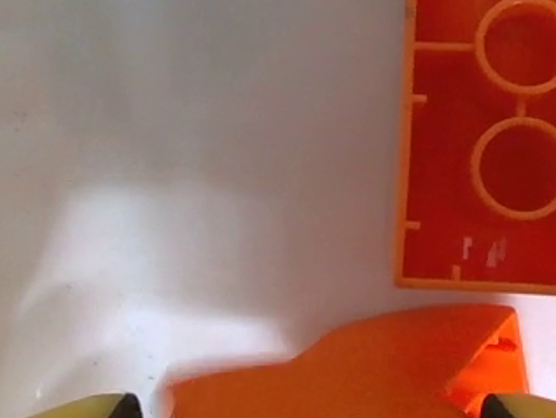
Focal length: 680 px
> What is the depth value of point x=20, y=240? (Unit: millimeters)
I'd say 137 mm.
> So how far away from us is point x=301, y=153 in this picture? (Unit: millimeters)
Depth: 121 mm.
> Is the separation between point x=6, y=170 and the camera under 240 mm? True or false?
true
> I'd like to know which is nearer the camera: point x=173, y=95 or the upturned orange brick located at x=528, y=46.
The upturned orange brick located at x=528, y=46, by the look of it.
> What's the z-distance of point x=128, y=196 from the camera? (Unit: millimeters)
126 mm from the camera.
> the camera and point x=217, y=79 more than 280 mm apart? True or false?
false
